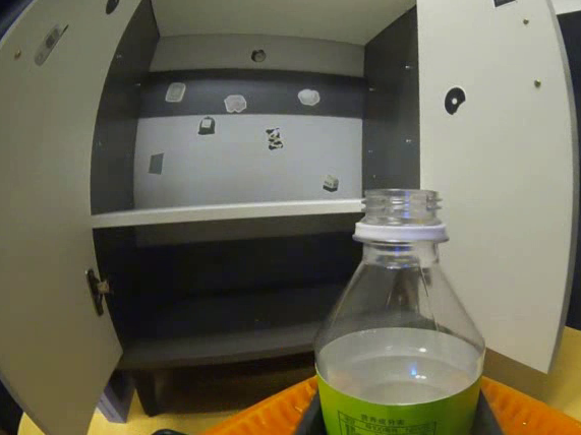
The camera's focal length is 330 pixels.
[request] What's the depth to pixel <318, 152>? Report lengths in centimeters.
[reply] Around 69.8 cm.
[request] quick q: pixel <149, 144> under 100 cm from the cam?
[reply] Yes.
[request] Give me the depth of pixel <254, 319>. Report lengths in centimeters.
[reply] Around 48.4 cm.
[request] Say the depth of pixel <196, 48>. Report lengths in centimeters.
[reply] Around 61.6 cm.
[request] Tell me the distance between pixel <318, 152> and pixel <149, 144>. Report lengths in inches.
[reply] Around 14.5 in.
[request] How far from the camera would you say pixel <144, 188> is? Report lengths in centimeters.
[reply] Around 62.6 cm.
